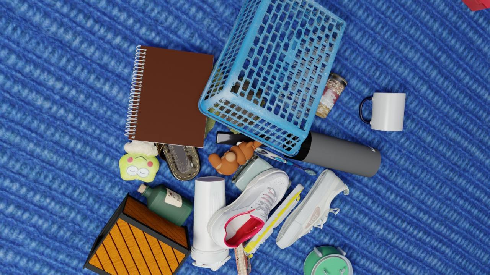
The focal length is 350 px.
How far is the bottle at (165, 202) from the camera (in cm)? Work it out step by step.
Edge pixels: (139, 186), (189, 216)
Actual size across the view ≈ 13.8 cm
Size in pixels = √((189 - 139)² + (216 - 186)²) = 58 px
Distance = focal length · actual size / size in pixels = 350 · 13.8 / 58 = 83.3 cm
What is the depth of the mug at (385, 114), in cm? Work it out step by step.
Edge pixels: (359, 111), (404, 111)
Actual size across the view ≈ 12.1 cm
Size in pixels = 404 - 359 = 45 px
Distance = focal length · actual size / size in pixels = 350 · 12.1 / 45 = 94.1 cm
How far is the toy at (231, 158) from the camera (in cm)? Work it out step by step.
Edge pixels: (210, 164), (262, 144)
Actual size across the view ≈ 13.4 cm
Size in pixels = √((262 - 210)² + (164 - 144)²) = 56 px
Distance = focal length · actual size / size in pixels = 350 · 13.4 / 56 = 83.8 cm
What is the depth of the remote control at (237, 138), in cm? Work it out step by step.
Edge pixels: (216, 137), (254, 140)
Actual size across the view ≈ 9.7 cm
Size in pixels = √((254 - 216)² + (140 - 137)²) = 38 px
Distance = focal length · actual size / size in pixels = 350 · 9.7 / 38 = 89.3 cm
